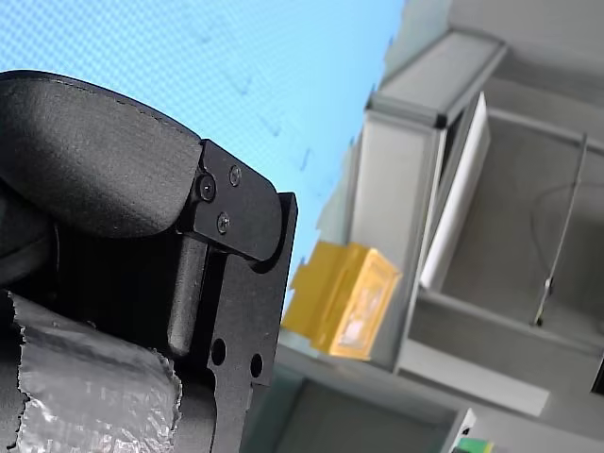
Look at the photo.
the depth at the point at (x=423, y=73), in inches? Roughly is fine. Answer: 80in
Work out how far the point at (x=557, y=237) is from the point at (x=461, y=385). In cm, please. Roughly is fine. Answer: 62cm
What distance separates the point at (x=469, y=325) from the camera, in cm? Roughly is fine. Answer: 238cm
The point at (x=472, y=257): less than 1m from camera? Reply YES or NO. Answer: NO
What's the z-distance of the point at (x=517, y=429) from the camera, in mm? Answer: 2113mm
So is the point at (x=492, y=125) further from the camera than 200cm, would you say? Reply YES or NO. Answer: YES
